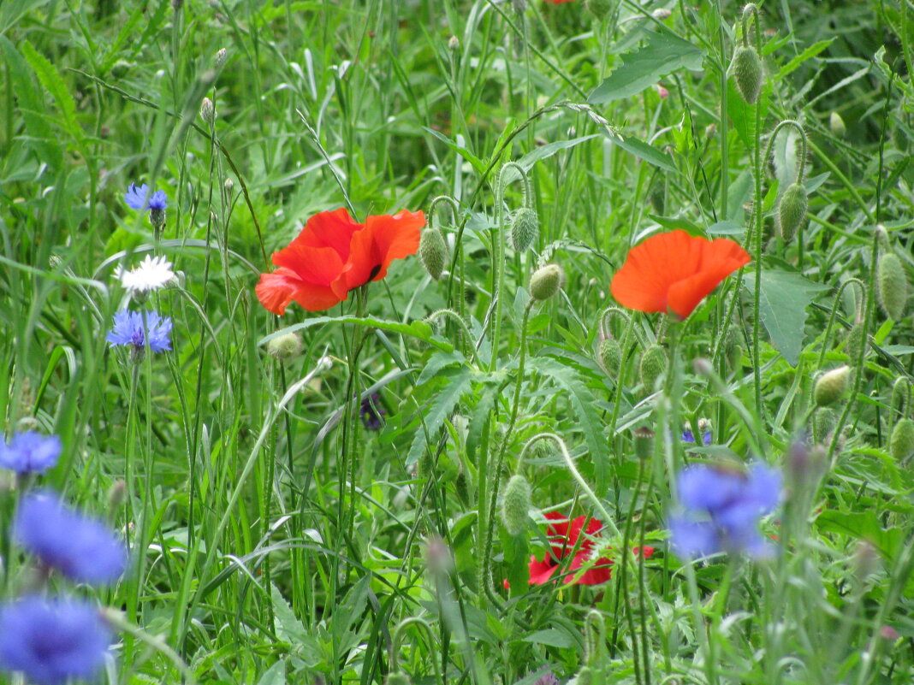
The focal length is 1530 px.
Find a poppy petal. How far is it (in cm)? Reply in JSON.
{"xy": [380, 247], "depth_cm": 62.4}
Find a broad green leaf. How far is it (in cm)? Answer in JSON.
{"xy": [581, 412], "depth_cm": 56.7}
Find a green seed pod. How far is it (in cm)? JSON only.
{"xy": [515, 504], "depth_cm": 54.6}
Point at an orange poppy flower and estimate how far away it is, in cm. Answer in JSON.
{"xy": [336, 258], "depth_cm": 61.9}
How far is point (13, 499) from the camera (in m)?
0.435
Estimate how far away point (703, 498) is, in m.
0.403
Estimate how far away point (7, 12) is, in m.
0.835
